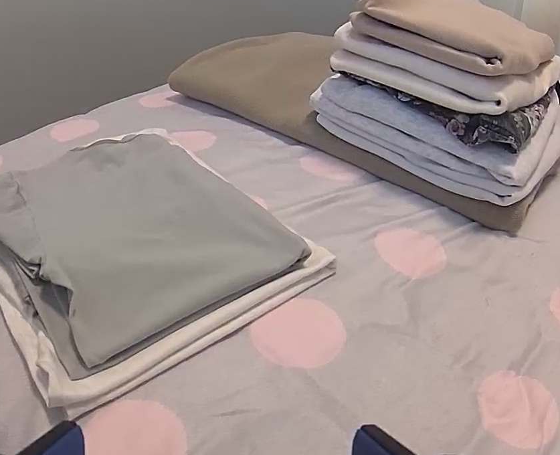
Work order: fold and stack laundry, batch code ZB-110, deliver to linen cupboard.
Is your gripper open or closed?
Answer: My gripper is open, with its two tips well apart.
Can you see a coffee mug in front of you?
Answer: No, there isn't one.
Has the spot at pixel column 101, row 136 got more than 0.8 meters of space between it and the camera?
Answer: nope
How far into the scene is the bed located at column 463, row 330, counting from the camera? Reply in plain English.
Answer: It's about 0.382 meters away.
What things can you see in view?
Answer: Folded clothes, a polka-dot bed cover, a wall and gripper tips.
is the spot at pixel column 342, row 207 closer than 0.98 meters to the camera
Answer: yep
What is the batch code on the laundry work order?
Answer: The batch code is ZB-110.
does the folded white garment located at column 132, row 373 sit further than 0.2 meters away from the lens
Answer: yep
